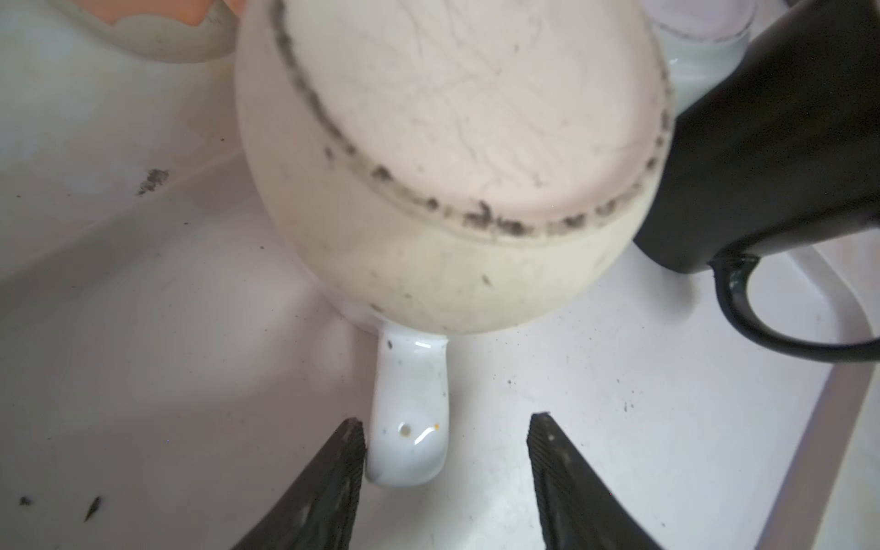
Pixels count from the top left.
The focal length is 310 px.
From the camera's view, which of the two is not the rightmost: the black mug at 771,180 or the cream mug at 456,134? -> the cream mug
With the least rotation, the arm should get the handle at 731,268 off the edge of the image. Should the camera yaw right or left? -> left
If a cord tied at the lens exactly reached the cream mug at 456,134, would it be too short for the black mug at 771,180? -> yes
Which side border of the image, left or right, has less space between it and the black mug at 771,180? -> right
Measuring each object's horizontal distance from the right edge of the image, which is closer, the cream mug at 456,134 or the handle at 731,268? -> the handle
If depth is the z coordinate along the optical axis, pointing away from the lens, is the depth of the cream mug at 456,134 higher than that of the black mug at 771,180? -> no
